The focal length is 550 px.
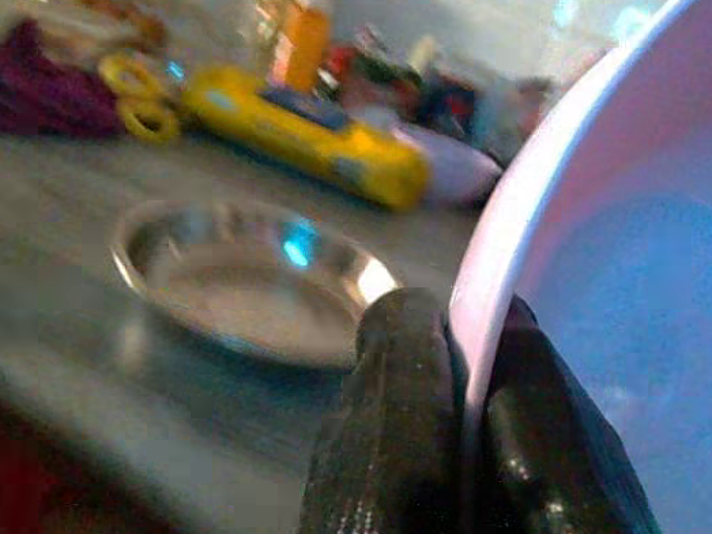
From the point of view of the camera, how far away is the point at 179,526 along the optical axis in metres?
0.170

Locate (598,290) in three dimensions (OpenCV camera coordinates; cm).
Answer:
(5.4, 0.5, 11.9)

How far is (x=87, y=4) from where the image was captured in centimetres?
85.8

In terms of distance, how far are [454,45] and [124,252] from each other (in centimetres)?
65.9

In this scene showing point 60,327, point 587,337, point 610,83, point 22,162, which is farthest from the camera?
point 22,162

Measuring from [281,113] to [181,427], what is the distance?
0.389 m

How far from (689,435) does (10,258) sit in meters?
0.290

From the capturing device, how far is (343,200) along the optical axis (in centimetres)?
50.7

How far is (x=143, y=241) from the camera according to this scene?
296mm

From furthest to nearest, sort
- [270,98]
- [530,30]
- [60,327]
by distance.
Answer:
[530,30] > [270,98] > [60,327]

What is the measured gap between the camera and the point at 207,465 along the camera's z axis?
7.50 inches

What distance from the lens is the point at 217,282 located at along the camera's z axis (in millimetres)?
300

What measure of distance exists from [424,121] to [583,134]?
2.325 ft

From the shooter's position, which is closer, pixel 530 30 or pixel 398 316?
pixel 398 316

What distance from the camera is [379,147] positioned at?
512 millimetres

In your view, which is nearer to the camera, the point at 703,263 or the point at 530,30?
the point at 703,263

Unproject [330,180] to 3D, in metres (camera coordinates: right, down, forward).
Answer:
(-0.024, -0.083, 0.531)

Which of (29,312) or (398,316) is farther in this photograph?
(29,312)

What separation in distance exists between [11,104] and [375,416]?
1.488 feet

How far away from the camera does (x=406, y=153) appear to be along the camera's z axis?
1.683 feet

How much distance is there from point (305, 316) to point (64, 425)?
12.5cm

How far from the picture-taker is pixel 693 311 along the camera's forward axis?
12.5cm

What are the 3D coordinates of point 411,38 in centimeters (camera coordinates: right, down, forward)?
(8.3, -33.7, 81.3)
